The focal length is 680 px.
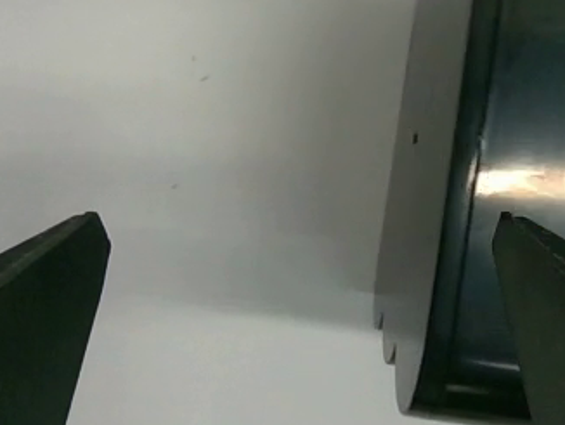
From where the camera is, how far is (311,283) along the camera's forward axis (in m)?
0.394

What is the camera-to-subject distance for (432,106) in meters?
0.252

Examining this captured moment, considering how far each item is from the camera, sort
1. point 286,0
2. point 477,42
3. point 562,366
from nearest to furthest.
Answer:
point 562,366, point 477,42, point 286,0

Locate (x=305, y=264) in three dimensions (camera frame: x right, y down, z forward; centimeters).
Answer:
(1.4, 2.9, 39.3)

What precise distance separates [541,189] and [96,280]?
133 millimetres

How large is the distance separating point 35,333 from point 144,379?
0.297 m

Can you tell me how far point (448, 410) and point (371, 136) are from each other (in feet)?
0.646

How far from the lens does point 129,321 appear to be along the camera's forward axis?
0.402m

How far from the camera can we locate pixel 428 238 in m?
0.225

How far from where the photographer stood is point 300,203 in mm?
391

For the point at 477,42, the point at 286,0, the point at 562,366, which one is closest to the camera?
the point at 562,366

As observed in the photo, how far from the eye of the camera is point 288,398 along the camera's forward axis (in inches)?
15.73

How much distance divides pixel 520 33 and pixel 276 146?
0.204m

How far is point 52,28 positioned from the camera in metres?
0.393

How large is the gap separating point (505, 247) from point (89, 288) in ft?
0.288

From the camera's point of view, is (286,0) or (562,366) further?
(286,0)

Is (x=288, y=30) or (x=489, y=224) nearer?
(x=489, y=224)

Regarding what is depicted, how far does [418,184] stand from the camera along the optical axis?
26.4 centimetres

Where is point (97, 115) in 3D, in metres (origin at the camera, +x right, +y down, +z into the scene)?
(-0.106, -0.056, 0.395)

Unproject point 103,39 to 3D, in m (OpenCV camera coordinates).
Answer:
(-0.103, -0.100, 0.391)

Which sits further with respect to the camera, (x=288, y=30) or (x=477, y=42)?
(x=288, y=30)

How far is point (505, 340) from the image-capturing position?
0.689 feet

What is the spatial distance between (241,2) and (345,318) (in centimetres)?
19.0
